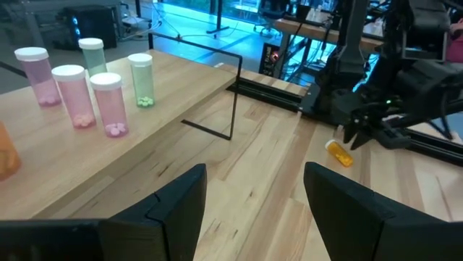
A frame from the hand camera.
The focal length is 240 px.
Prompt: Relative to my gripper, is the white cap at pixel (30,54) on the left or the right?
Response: Left

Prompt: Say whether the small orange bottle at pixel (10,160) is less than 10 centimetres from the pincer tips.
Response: Nope

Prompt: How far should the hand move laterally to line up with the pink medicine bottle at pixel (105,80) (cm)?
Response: Left: 12.9 centimetres

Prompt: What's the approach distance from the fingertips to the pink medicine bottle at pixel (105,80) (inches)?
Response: Approximately 4.8 inches

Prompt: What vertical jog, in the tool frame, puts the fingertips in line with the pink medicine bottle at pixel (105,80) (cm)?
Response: Up: 2.7 centimetres

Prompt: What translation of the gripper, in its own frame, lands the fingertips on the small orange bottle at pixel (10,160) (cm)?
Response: Left: 19.2 centimetres, down: 3.0 centimetres, forward: 7.3 centimetres

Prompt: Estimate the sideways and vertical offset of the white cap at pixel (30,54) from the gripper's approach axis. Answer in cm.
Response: Left: 22.3 centimetres, up: 5.0 centimetres

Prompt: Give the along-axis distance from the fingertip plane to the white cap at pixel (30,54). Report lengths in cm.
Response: Approximately 15.8 centimetres

